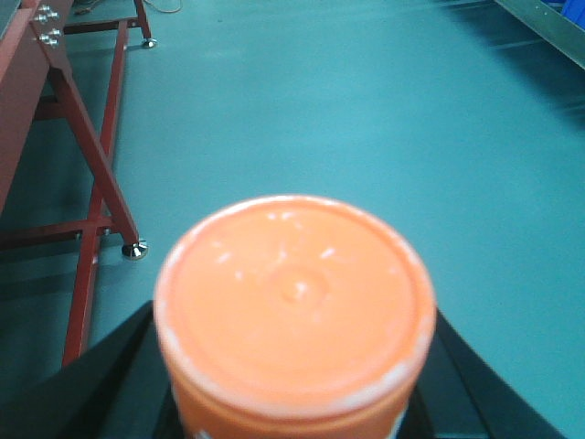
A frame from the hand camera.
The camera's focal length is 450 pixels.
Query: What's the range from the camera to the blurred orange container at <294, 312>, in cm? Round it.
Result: Depth: 8 cm.
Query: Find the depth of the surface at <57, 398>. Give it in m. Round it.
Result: 0.08 m.
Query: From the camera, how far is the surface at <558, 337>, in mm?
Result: Around 1178 mm.
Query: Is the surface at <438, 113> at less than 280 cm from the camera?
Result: Yep.
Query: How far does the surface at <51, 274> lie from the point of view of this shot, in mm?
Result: 1348 mm or so.
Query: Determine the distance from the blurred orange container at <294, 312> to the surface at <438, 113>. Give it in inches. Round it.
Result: ~76 in
